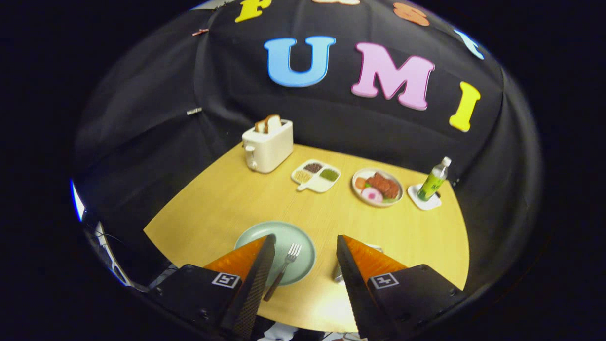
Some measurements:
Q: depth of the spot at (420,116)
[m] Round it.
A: About 0.55 m
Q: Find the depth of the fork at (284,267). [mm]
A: About 311 mm
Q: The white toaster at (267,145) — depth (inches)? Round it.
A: About 22 in
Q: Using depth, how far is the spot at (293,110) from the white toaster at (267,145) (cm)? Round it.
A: About 31 cm
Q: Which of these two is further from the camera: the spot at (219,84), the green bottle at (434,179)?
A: The spot at (219,84)
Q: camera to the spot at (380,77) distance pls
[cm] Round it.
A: About 51 cm
